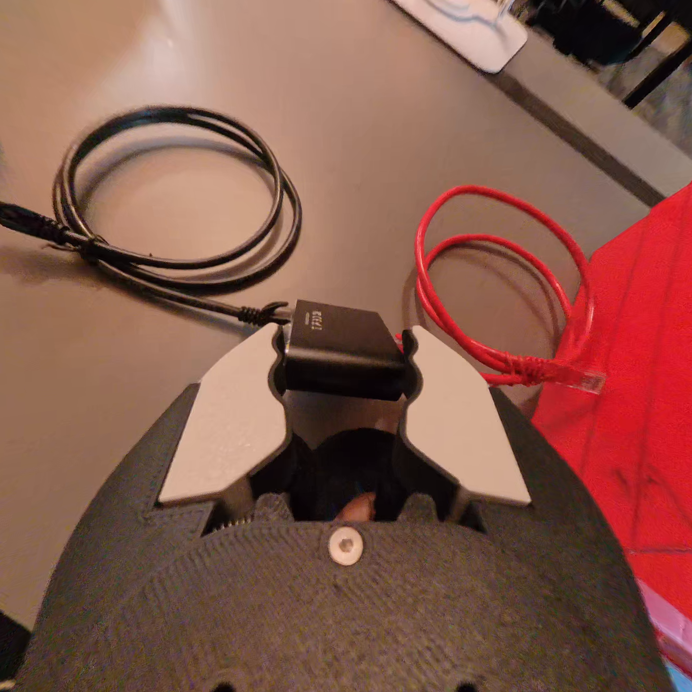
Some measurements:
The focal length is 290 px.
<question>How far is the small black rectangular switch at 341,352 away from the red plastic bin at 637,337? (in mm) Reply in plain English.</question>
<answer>Straight-line distance, the small black rectangular switch at 341,352 to the red plastic bin at 637,337: 176 millimeters.</answer>
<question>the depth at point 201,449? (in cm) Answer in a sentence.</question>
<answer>The distance between the lens and point 201,449 is 7.1 centimeters.</answer>
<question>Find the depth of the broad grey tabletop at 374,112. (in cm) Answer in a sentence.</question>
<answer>The broad grey tabletop at 374,112 lies at roughly 27.0 centimeters from the camera.</answer>
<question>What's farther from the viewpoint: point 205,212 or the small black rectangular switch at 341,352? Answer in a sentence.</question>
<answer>Of the pair point 205,212 and the small black rectangular switch at 341,352, the one farther out is point 205,212.</answer>
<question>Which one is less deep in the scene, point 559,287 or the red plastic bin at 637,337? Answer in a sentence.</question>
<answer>Point 559,287 and the red plastic bin at 637,337 differ in depth, and the closer of them is the red plastic bin at 637,337.</answer>
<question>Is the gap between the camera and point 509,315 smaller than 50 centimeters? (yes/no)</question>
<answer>yes</answer>
